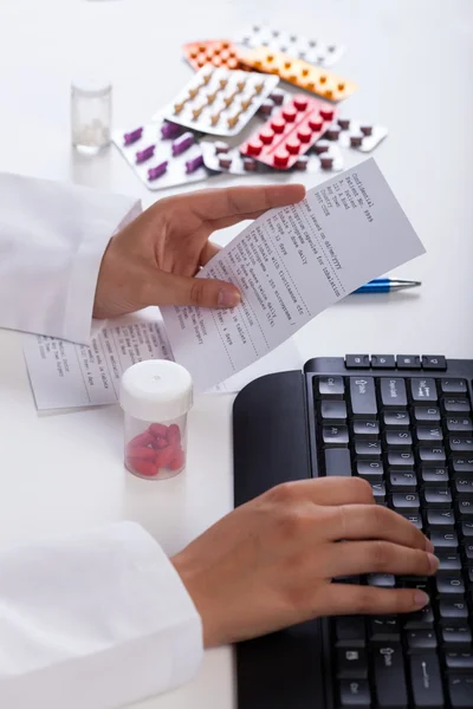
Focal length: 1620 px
The depth of the prescription paper at <114, 357> is 1.08 metres.
The depth of the orange blister pack at <299, 73> is 1.34 metres.
The depth of the red blister pack at <290, 131> is 1.27 metres.
The depth of the spot at <347, 581> is 0.92 metres.
